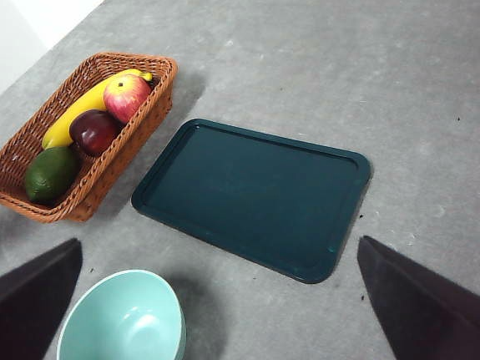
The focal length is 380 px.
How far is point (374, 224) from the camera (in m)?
0.386
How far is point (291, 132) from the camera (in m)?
0.493
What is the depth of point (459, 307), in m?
0.078
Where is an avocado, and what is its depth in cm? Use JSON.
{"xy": [51, 174], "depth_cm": 49.7}
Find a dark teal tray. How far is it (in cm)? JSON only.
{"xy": [255, 197], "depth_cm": 44.4}
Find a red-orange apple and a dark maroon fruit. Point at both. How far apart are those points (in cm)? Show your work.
Red-orange apple: at (128, 97), depth ≈ 53.0 cm
Dark maroon fruit: at (94, 130), depth ≈ 51.6 cm
Difference across the image ≈ 6.4 cm
Depth difference = 53.0 - 51.6 = 1.4 cm
Distance = √(difference across the image² + depth difference²) = √(6.4² + 1.4²) = 6.6 cm
